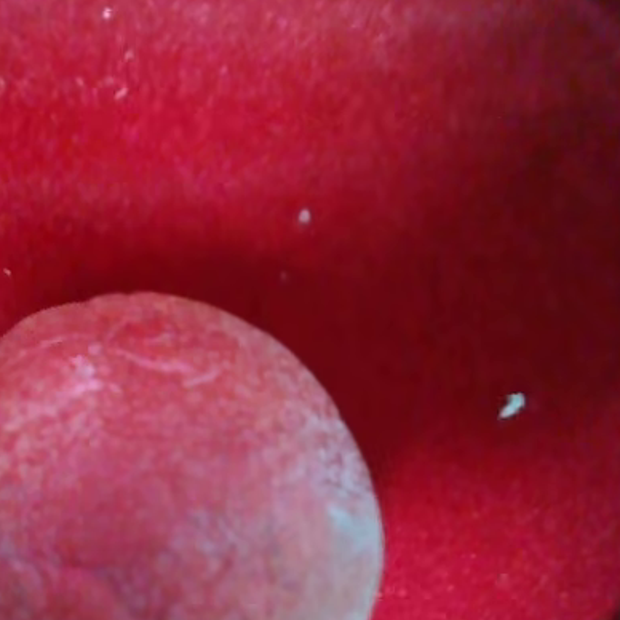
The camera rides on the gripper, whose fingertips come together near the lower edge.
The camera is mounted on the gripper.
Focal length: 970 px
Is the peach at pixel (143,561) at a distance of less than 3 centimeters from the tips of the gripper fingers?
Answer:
Yep.
